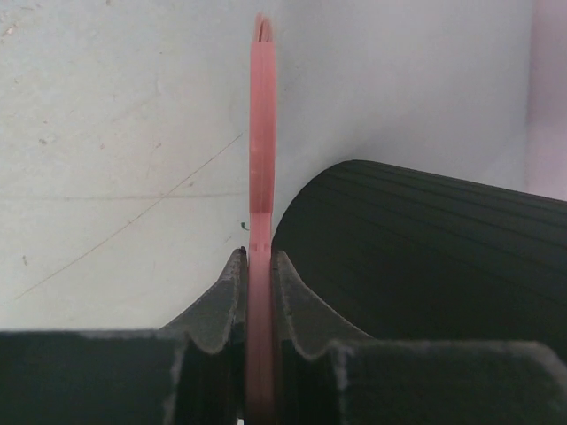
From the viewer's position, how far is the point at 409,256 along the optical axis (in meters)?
0.263

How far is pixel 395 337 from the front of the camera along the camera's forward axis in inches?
10.05

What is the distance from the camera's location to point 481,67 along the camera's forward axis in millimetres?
456

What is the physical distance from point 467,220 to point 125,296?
9.62 inches

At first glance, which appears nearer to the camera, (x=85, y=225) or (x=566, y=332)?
(x=566, y=332)

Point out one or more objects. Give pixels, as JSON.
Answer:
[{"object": "pink hand brush", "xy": [261, 132]}]

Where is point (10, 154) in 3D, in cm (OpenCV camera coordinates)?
(-15.4, -3.3, 20.5)

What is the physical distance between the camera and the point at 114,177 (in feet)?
0.804

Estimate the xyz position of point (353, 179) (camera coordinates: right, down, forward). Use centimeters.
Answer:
(6.0, -2.9, 33.5)

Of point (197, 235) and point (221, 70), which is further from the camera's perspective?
point (197, 235)

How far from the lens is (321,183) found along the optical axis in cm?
34.8

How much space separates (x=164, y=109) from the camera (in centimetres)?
25.0

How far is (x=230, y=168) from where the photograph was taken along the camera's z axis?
11.70 inches

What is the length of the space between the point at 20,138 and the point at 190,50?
115mm

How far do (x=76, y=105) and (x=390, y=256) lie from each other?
22.5 cm

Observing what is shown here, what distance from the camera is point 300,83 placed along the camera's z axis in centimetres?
30.9

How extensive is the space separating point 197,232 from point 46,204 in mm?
108

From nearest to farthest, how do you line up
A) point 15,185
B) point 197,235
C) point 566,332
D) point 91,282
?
1. point 566,332
2. point 15,185
3. point 91,282
4. point 197,235
